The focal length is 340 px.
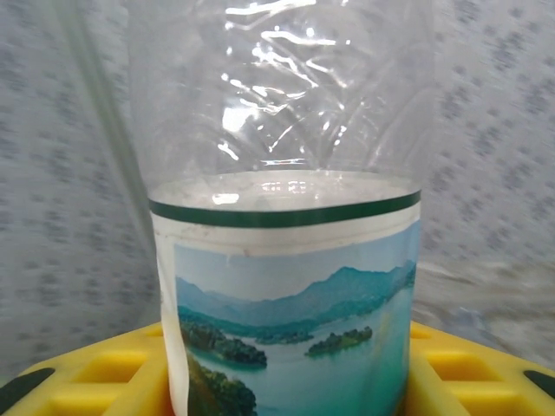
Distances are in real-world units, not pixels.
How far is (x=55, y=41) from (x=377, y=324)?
596mm

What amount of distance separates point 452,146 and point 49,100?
0.598 meters

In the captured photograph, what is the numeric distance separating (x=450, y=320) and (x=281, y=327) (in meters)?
0.563

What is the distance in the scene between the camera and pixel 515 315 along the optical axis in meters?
0.521

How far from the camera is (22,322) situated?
41.7 centimetres

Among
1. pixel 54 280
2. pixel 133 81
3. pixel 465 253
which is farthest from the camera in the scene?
pixel 465 253

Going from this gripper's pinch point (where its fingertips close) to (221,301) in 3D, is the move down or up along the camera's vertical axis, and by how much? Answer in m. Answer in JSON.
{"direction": "up", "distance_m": 0.020}

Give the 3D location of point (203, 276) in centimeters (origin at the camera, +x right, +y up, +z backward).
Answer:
(-1.3, -1.1, -5.6)

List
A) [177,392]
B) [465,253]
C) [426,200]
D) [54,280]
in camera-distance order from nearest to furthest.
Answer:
1. [177,392]
2. [54,280]
3. [426,200]
4. [465,253]

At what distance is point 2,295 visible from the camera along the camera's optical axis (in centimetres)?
39.2

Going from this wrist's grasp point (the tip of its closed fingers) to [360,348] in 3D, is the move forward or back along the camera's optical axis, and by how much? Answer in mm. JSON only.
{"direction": "back", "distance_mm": 34}

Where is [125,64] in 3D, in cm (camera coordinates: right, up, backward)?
(-24.5, 22.5, -52.8)

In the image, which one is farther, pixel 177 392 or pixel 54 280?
pixel 54 280

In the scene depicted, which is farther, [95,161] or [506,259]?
[506,259]

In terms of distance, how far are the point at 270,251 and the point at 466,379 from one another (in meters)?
0.053

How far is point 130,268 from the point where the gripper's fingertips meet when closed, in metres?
0.619

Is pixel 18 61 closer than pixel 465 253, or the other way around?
pixel 18 61

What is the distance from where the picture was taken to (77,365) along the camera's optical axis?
2.57 inches

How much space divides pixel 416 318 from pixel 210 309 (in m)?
0.556

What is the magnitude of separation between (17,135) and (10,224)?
11.1 cm

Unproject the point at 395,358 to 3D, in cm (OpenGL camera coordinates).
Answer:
(2.2, -2.9, -6.5)

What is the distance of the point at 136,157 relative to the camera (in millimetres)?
613

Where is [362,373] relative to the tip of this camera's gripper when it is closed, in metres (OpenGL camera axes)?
(0.013, 0.006, 0.033)

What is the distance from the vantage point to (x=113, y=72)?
0.536 meters

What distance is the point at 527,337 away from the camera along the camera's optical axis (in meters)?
0.489

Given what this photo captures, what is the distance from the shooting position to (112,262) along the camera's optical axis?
1.925 ft

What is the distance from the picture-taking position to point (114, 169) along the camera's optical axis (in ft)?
1.952
